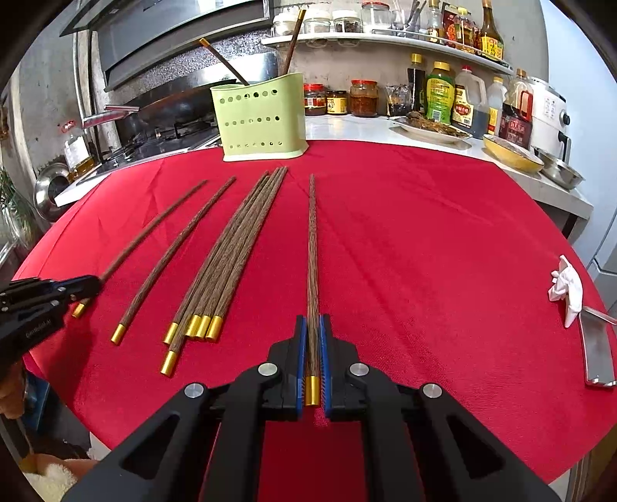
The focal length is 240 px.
Range to the single chopstick at (172, 250)?
Answer:
About 190 millimeters.
Range to the pale green perforated holder at (262, 116)?
Answer:
About 299 millimeters.
Range to the point at (354, 126)?
Answer:
About 538 millimeters.
Range to the red cloth at (424, 251)?
Answer:
About 176 millimeters.
